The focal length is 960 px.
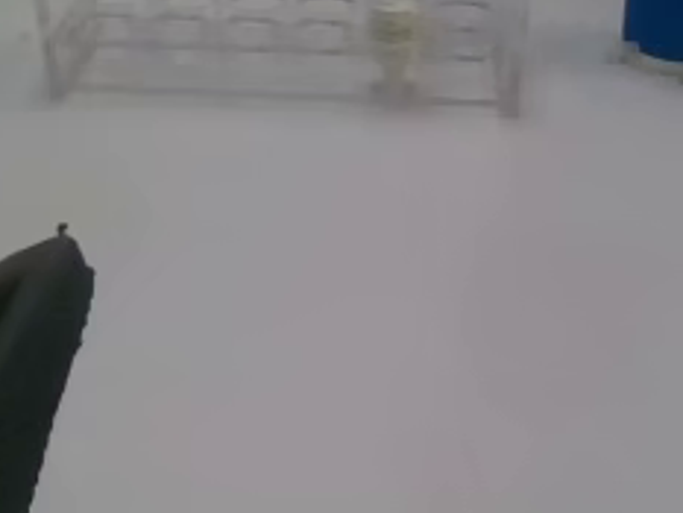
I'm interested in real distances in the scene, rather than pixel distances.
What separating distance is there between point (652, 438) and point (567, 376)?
0.122 ft

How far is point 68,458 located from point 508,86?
291mm

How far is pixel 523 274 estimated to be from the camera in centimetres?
37.8

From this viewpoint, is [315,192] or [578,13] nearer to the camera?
[315,192]

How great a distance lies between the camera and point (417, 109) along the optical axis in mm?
485

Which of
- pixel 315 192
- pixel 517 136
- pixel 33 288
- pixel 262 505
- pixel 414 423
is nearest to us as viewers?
pixel 33 288

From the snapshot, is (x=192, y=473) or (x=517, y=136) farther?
(x=517, y=136)

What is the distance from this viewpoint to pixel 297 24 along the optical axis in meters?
0.49

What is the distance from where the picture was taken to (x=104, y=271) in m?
0.38

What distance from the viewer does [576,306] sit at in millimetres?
363

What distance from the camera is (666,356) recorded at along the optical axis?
1.114 ft

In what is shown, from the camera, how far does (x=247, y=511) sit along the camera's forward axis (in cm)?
28.3

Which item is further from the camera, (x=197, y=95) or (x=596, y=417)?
(x=197, y=95)

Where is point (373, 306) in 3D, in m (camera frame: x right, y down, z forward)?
(0.013, 0.019, 0.362)

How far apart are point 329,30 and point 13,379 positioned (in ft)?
1.39

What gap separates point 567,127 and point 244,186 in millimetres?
165

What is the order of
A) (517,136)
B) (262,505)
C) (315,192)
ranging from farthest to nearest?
1. (517,136)
2. (315,192)
3. (262,505)

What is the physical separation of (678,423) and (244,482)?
0.14m

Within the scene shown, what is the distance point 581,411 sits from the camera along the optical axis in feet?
1.04

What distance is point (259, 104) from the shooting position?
488mm

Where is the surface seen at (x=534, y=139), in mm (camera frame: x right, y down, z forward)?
(95, -57, 466)

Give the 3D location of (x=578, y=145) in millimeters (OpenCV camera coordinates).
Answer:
(115, -53, 461)

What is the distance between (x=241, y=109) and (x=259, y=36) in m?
0.05
